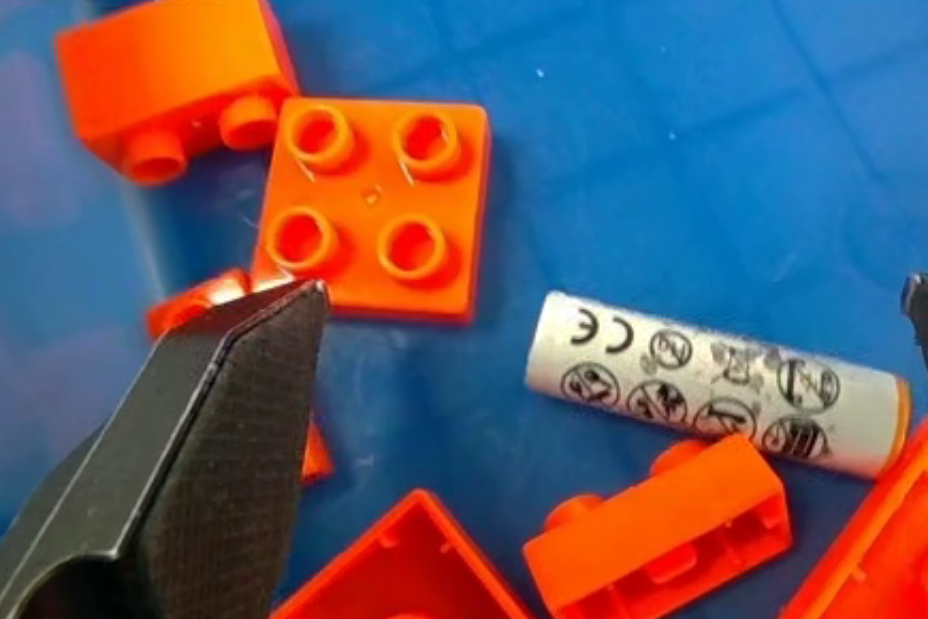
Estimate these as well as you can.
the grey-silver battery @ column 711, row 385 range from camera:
11 cm
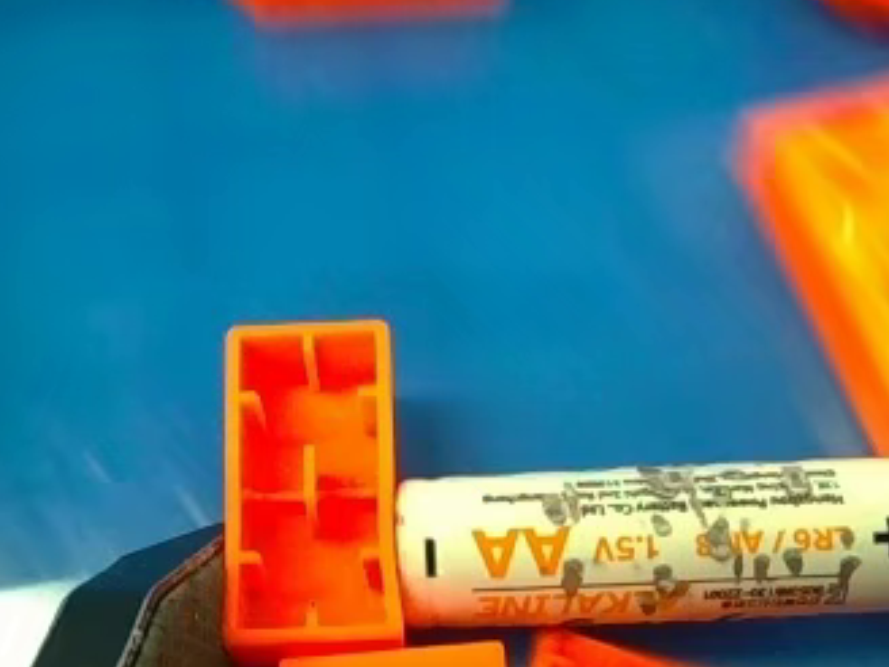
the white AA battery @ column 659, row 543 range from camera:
10 cm
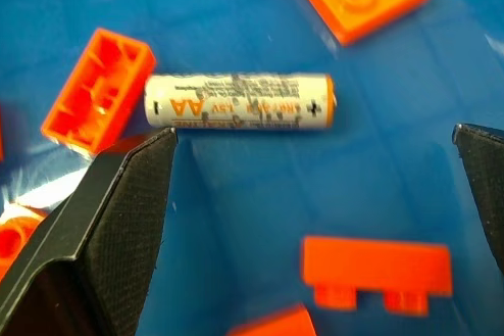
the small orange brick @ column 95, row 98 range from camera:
11 cm
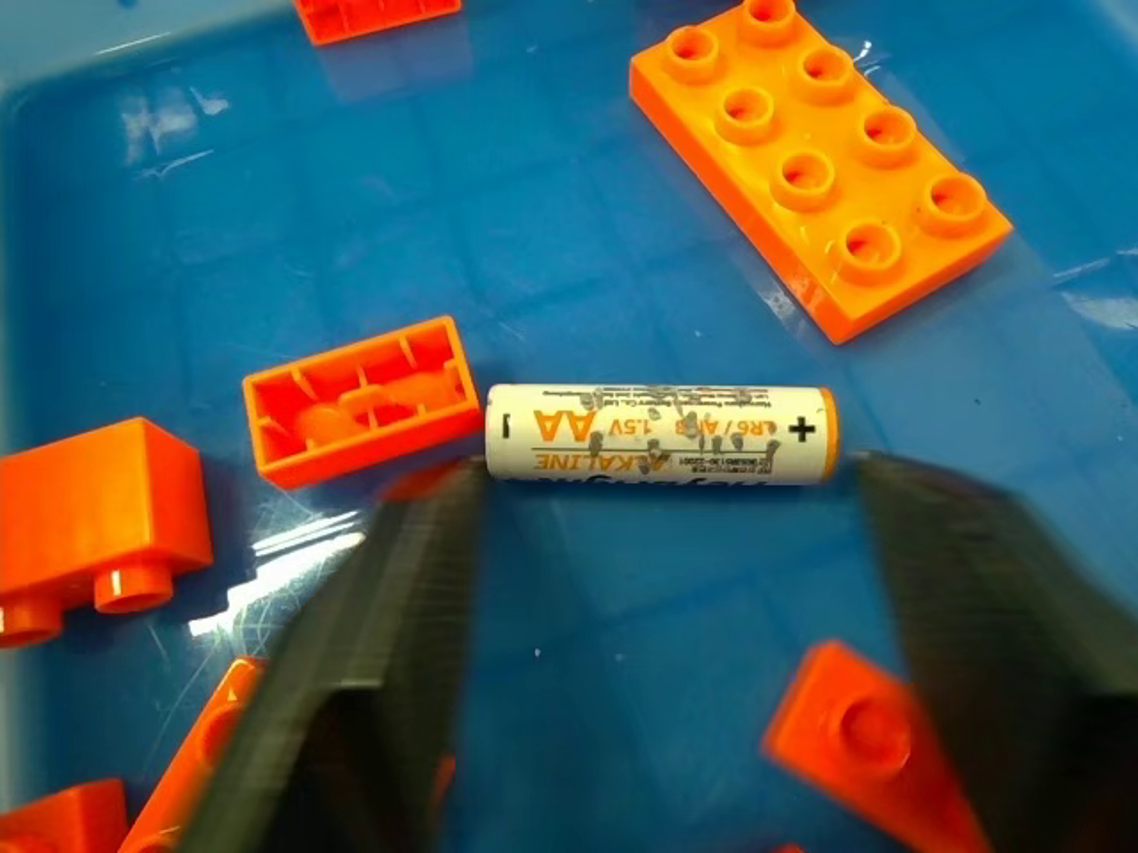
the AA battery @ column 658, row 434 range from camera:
10 cm
